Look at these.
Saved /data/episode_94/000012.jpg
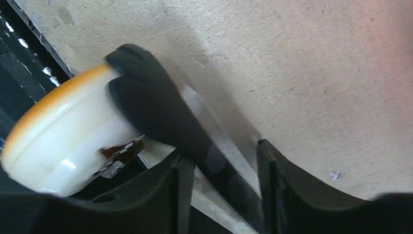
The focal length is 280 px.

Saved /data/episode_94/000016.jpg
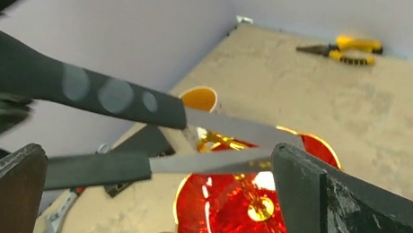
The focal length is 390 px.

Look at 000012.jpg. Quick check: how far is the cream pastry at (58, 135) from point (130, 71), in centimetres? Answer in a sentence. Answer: They're about 3.1cm apart.
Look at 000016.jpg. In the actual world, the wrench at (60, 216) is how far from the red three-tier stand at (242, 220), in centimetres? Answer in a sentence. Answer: They're about 54.8cm apart.
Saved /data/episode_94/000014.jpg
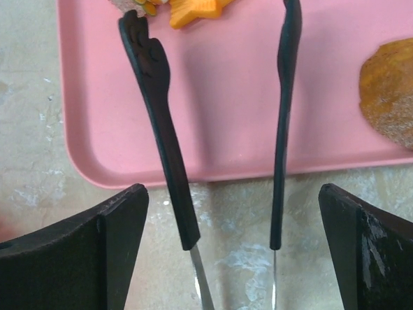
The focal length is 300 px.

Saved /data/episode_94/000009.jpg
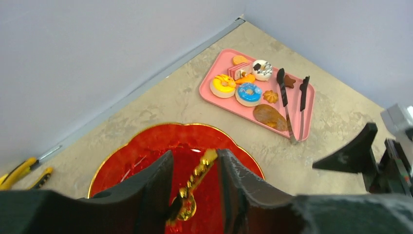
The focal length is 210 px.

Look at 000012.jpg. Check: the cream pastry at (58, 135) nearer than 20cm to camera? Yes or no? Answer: Yes
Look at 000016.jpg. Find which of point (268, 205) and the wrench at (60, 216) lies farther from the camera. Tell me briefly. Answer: The wrench at (60, 216), I'd say.
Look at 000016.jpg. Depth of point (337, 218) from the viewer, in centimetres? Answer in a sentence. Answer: It's roughly 10.0cm from the lens.
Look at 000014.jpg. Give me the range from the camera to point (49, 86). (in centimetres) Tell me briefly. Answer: Depth: 22.1cm.
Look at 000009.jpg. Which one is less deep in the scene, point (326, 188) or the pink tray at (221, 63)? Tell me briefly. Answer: Point (326, 188).
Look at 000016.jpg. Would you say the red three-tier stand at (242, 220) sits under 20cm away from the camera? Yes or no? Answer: No
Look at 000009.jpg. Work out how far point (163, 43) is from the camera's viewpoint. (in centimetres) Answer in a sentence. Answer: The camera is 53.0cm from point (163, 43).
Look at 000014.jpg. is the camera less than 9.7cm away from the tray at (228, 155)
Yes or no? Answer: No
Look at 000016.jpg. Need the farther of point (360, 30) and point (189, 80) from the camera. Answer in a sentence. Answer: I'd go with point (189, 80).
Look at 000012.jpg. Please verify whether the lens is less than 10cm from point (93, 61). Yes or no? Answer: No
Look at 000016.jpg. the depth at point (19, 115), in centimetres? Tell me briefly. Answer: Estimated at 13.5cm.
